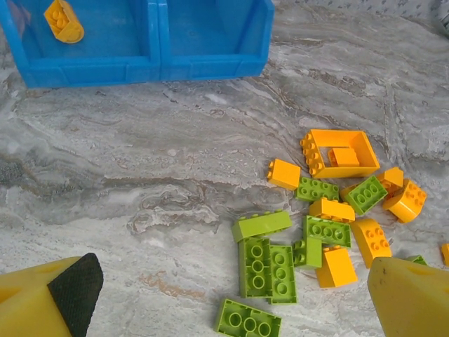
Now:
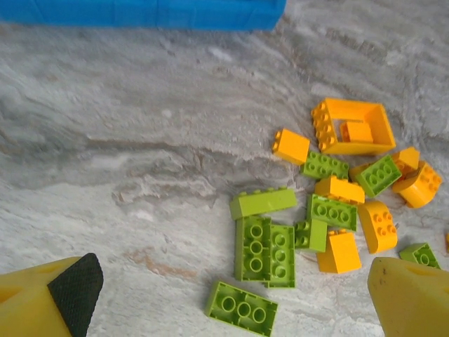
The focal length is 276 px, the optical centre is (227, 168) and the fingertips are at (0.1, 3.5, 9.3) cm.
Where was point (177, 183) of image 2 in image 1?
[183, 212]
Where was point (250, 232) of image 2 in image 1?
[251, 252]
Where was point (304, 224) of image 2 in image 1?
[300, 243]
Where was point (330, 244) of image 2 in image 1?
[326, 259]
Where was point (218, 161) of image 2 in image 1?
[219, 191]
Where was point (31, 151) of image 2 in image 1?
[58, 191]
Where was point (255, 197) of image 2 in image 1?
[253, 220]
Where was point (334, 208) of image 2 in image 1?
[329, 227]
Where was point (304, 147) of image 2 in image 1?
[296, 174]
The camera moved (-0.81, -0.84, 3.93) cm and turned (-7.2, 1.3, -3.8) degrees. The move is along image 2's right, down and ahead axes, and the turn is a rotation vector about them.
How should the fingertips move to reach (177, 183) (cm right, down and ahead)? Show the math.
Match in image 1: (183, 212)
Lens distortion: small
Corrected for the turn = (183, 212) rotated by (7.2, -1.3, 3.8) degrees = (175, 174)
Parallax in y = 174 − 183 = -9 px, too small to triangulate
Depth by eye ≈ 29.0 cm
Right of the camera = (x − centre x) × depth ÷ focal length = (177 − 227) × 29.0 ÷ 276 = -5.3 cm
Down from the camera = (y − centre y) × depth ÷ focal length = (183 − 168) × 29.0 ÷ 276 = 1.6 cm
From the fingertips = (right, down, depth) − fingertips = (-5.3, 1.6, 29.0) − (0.1, 3.5, 9.3) = (-5.4, -1.9, 19.7) cm
Would closing now pinch that exact spot? no
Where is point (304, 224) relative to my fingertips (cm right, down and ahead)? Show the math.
Match in image 1: (300, 243)
Lens distortion: small
Corrected for the turn = (300, 243) rotated by (7.2, -1.3, 3.8) degrees = (288, 211)
Parallax in x = 288 − 304 = -16 px
Pixels from centre = 288 − 227 = 61 px
Depth = (focal length × move right − pixels from centre × move ahead) ÷ parallax = (276 × (-0.81) − 61 × 3.93) ÷ (-16) = (-223.56 − 239.73) ÷ (-16) = -463.29 ÷ (-16) = 29.0 cm
Right of the camera = (x − centre x) × depth ÷ focal length = (304 − 227) × 29.0 ÷ 276 = 8.1 cm
Down from the camera = (y − centre y) × depth ÷ focal length = (224 − 168) × 29.0 ÷ 276 = 5.9 cm
From the fingertips = (right, down, depth) − fingertips = (8.1, 5.9, 29.0) − (0.1, 3.5, 9.3) = (8.0, 2.4, 19.7) cm
Would closing now pinch that exact spot? no
